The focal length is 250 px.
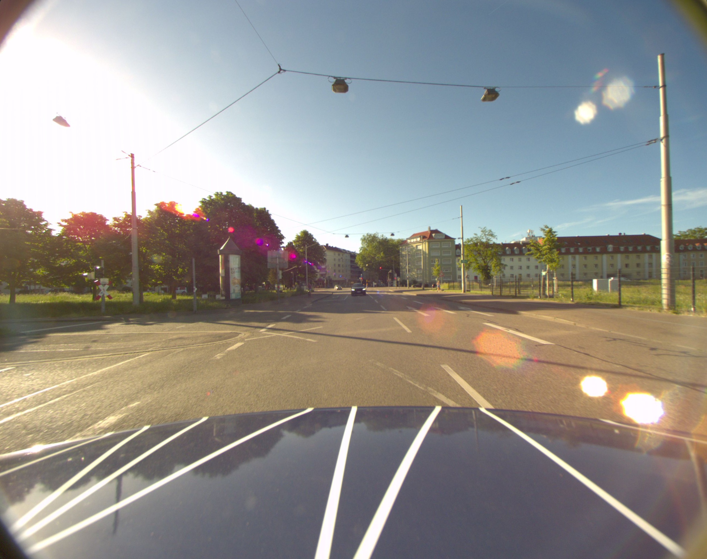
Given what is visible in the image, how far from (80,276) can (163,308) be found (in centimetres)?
1457

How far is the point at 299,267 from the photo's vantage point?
58.6 metres

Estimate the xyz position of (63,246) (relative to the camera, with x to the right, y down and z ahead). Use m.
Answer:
(-28.46, -3.53, 24.24)

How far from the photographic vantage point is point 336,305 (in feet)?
62.4

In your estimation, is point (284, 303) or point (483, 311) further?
point (284, 303)

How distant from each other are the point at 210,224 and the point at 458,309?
26077mm

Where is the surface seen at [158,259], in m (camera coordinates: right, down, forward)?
(-18.02, -2.12, 22.81)

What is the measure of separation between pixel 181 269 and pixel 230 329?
109 feet

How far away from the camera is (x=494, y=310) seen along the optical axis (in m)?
13.6

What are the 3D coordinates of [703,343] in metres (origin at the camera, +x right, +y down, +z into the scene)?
(8.81, 1.55, 6.28)

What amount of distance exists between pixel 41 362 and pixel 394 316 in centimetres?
1110

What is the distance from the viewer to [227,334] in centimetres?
877

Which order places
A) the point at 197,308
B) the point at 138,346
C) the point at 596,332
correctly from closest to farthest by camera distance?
the point at 138,346, the point at 596,332, the point at 197,308

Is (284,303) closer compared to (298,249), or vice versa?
(284,303)

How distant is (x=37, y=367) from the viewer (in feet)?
18.6

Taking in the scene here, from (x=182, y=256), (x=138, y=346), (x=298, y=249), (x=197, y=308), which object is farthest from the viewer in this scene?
(x=298, y=249)

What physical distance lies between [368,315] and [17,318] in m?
22.8

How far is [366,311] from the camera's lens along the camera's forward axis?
1390 cm

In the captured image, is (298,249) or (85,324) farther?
(298,249)

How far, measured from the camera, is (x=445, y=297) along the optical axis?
25829 millimetres

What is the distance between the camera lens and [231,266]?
62.2 feet

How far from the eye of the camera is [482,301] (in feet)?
60.3

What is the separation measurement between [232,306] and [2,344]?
430 inches
